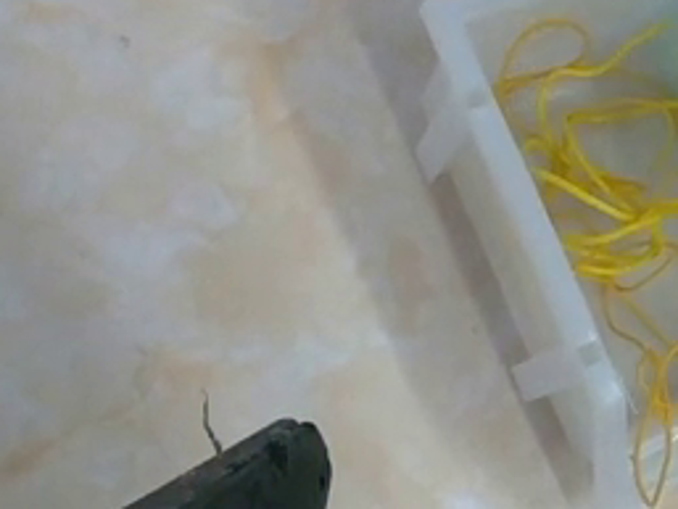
camera depth of point (x=418, y=396) ... 42 cm
sensor-to-point (x=600, y=502) distance ... 38 cm
dist point (x=418, y=396) to point (x=600, y=502) ... 8 cm
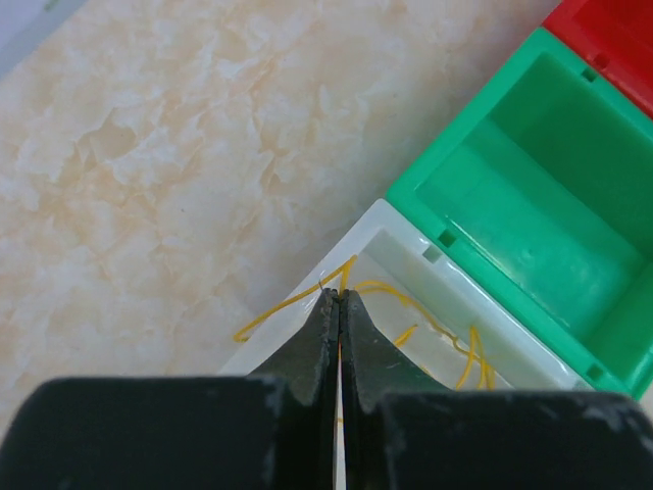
camera depth of point (x=514, y=343) ... 19 cm
sensor-to-point (x=258, y=127) distance ... 29 cm
dist point (x=192, y=41) to point (x=464, y=193) ... 21 cm
